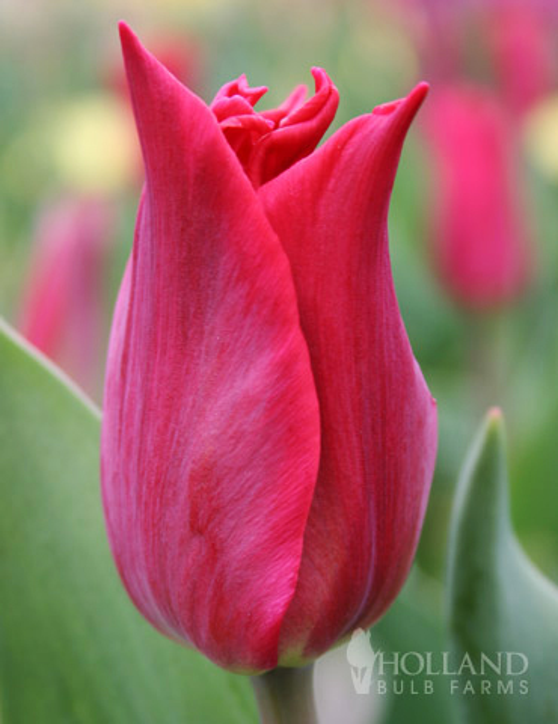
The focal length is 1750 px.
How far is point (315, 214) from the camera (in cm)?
18.4
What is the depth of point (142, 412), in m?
0.195
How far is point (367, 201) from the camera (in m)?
0.185
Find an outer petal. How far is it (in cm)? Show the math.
Position in the image: (207, 394)
Edges: (125, 27), (225, 665)
Size in pixels = √((225 - 125)² + (665 - 27)²) = 646 px
True size ≈ 7.0 cm
Distance = focal length · true size / size in pixels = 1750 · 7.0 / 646 = 19.0 cm
